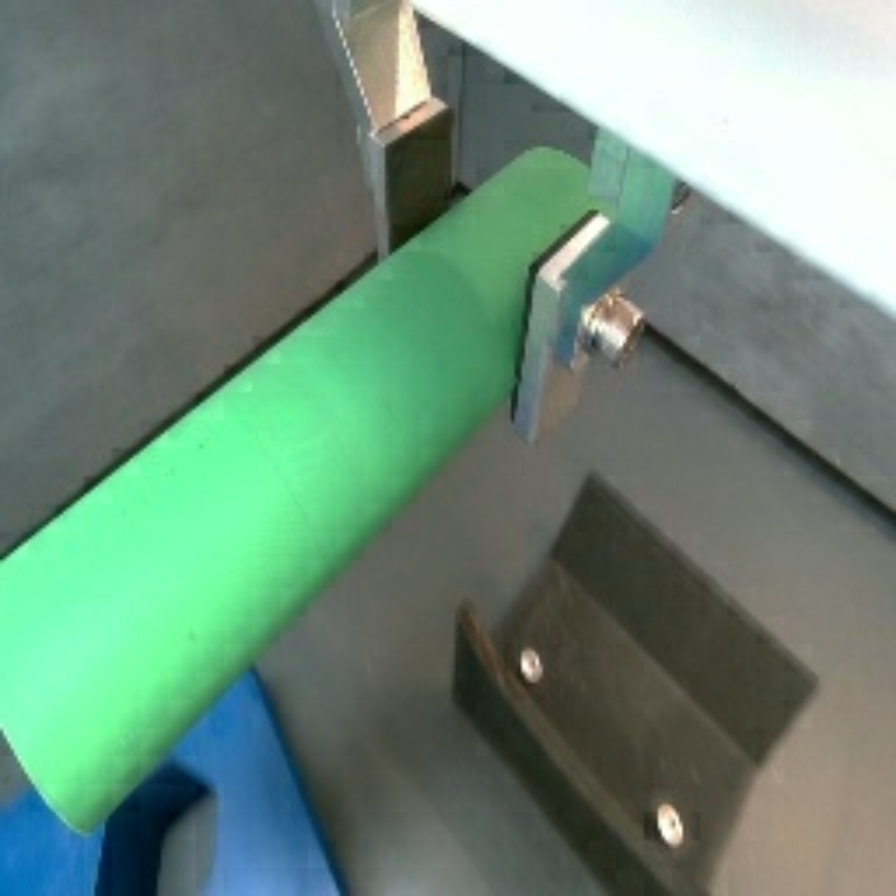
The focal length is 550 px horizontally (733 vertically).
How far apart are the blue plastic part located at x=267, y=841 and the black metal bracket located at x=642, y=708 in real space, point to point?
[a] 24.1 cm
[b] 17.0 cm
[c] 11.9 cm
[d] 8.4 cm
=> b
